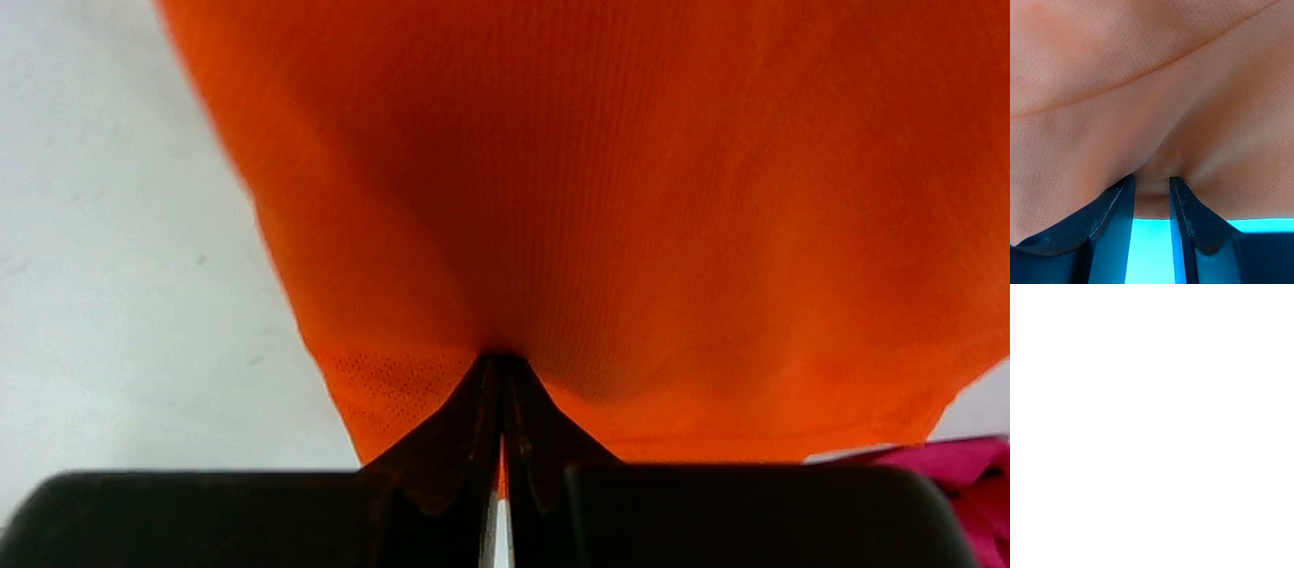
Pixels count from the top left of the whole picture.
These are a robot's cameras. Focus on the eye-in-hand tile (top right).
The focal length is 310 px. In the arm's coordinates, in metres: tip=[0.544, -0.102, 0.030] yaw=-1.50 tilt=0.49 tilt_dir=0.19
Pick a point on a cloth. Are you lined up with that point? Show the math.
Cloth: pixel (1230, 70)
Spot straight below the gripper: (1151, 181)
Offset right in the picture ~ 0.033 m
Offset up in the picture ~ 0.054 m
Picture right, in the arm's axes = (cos(yaw), sin(yaw)) = (cos(-1.50), sin(-1.50)) = (0.071, -0.997)
Picture up, in the arm's axes = (-sin(yaw), cos(yaw)) = (0.997, 0.071)
Move = offset right * picture right + offset up * picture up = 0.033 * (0.071, -0.997) + 0.054 * (0.997, 0.071) = (0.056, -0.029) m
Target = tip + move = (0.544, -0.102) + (0.056, -0.029) = (0.600, -0.131) m
Distance to move = sqrt(0.056**2 + (-0.029)**2) = 0.063 m
Lined up (within 0.02 m)? 0.063 >= 0.02, so no
